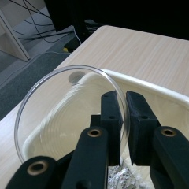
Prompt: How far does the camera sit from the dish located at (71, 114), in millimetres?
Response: About 168 mm.

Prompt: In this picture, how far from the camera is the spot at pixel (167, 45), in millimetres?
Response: The camera is 469 mm from the spot at pixel (167, 45).

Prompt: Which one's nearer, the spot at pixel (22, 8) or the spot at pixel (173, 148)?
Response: The spot at pixel (173, 148) is nearer.

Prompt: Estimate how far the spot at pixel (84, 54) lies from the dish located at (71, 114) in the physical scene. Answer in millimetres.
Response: approx 382 mm

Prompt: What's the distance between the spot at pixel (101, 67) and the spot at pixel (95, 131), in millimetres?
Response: Looks like 409 mm.

